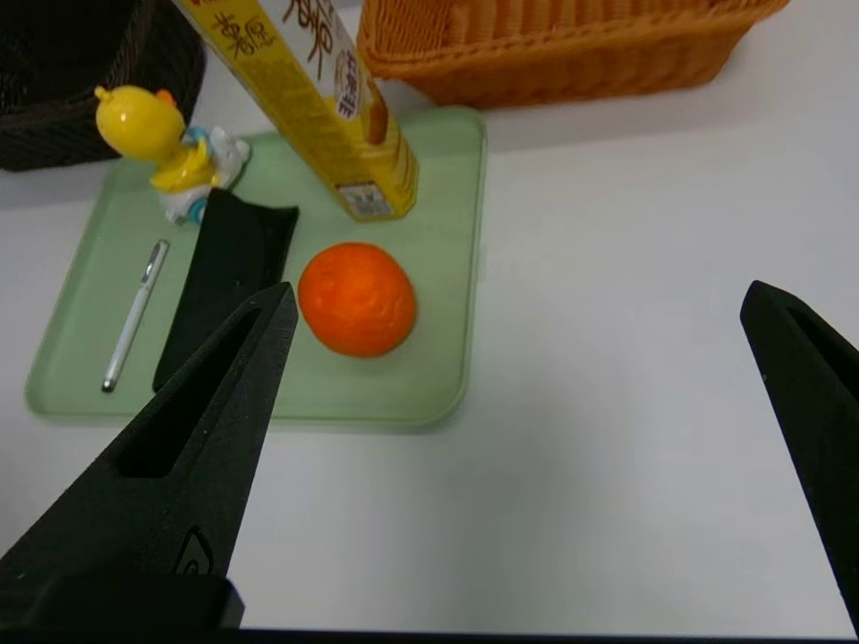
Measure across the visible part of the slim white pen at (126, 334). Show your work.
Real span ≈ 13.6 cm
Endpoints: (105, 392), (163, 240)
Span in the image = √((163 - 105)² + (392 - 240)²) = 163 px
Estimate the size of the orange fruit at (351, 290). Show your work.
Real span ≈ 7.5 cm
Endpoints: (324, 250), (390, 349)
Span in the image = √((390 - 324)² + (349 - 250)²) = 119 px
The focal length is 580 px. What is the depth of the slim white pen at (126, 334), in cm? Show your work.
Distance from the camera = focal length · real span / span in the image = 580 · 13.6 / 163 = 48.4 cm
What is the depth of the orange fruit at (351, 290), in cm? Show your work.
Distance from the camera = focal length · real span / span in the image = 580 · 7.5 / 119 = 36.6 cm
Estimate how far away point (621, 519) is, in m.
0.33
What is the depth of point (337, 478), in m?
0.38
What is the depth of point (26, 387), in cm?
47.3
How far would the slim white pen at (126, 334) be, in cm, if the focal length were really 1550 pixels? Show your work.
Distance from the camera = focal length · real span / span in the image = 1550 · 13.6 / 163 = 129.3 cm
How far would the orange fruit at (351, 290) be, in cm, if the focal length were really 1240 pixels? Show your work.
Distance from the camera = focal length · real span / span in the image = 1240 · 7.5 / 119 = 78.2 cm
